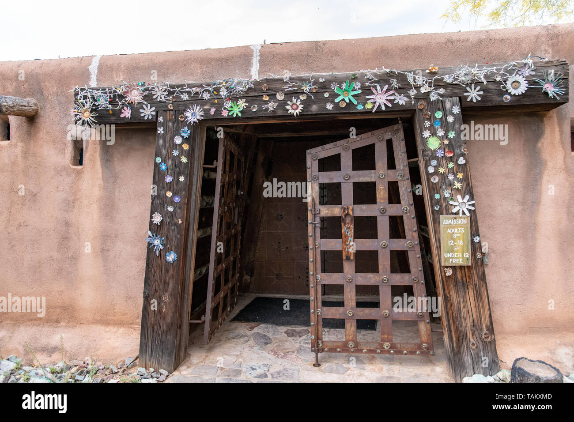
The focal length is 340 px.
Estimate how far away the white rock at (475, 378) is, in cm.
299.0
